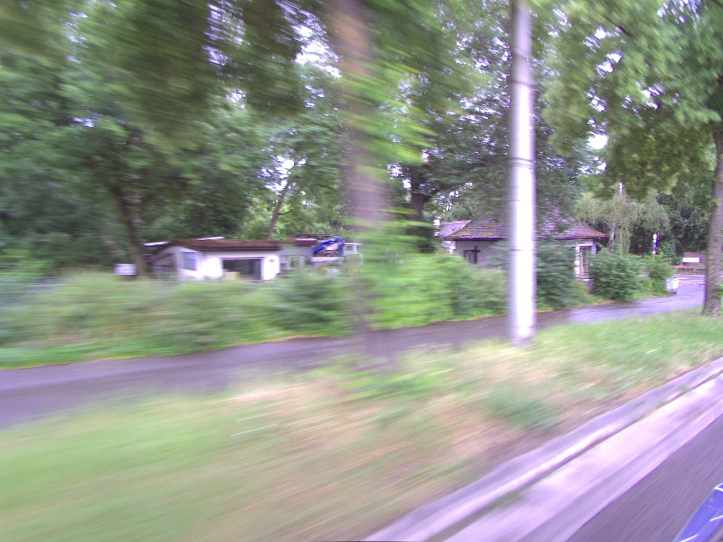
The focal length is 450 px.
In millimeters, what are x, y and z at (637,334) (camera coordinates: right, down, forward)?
(4535, 1004, 7296)

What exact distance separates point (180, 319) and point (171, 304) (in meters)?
0.51

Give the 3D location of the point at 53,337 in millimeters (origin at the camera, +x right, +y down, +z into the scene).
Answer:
(-4078, 851, 6031)

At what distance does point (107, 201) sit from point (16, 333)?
16740mm

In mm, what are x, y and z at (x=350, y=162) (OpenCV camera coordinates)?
(-92, -899, 3844)

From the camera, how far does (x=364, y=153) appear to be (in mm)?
3773

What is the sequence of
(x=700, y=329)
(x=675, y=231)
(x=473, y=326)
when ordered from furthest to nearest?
(x=675, y=231)
(x=473, y=326)
(x=700, y=329)

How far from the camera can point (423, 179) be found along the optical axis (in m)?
22.0

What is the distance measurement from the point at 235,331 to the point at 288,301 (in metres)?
1.49

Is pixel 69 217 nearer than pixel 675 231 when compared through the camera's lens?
Yes

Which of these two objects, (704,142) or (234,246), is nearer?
(704,142)

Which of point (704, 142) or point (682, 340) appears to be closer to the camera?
point (682, 340)

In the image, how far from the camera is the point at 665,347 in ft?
20.8

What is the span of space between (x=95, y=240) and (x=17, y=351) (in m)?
14.8

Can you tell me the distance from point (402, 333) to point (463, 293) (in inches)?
114

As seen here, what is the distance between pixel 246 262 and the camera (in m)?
22.1

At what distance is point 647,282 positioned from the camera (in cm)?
1983

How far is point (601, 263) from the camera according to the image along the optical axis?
16378 millimetres

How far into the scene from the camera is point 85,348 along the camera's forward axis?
6.02 metres

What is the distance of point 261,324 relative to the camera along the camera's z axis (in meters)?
7.76

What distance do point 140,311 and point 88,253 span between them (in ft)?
44.7

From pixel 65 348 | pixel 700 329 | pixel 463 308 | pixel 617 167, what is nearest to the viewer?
pixel 65 348

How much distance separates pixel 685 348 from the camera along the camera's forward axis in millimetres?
6423
